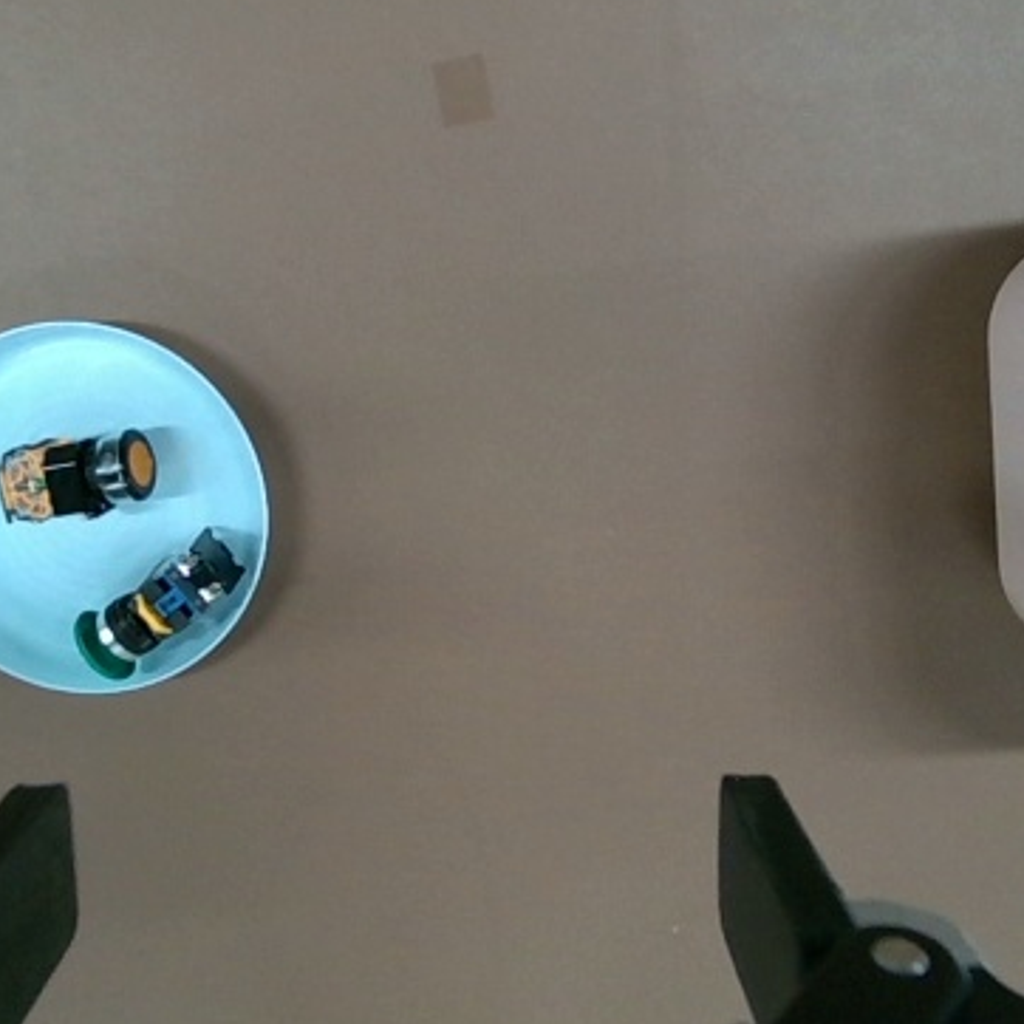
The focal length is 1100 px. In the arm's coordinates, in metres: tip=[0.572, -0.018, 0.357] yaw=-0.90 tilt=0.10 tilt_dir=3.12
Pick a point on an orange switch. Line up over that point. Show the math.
Orange switch: pixel (86, 473)
Spot straight below the gripper: (499, 391)
Gap right in the image: about -0.191 m
Gap up in the image: about -0.031 m
Image right, in the arm's axes = (cos(yaw), sin(yaw)) = (cos(-0.90), sin(-0.90)) = (0.622, -0.783)
Image up, in the arm's axes = (-sin(yaw), cos(yaw)) = (0.783, 0.622)
Move = gap right * image right + gap up * image up = -0.191 * (0.622, -0.783) + (-0.031) * (0.783, 0.622) = (-0.143, 0.130) m
Goal = tip + move = (0.572, -0.018) + (-0.143, 0.130) = (0.429, 0.112) m
Length of the move = sqrt((-0.143)^2 + 0.130^2) = 0.193 m
Lined up to begin with (within 0.02 m)? 0.193 >= 0.02, so no
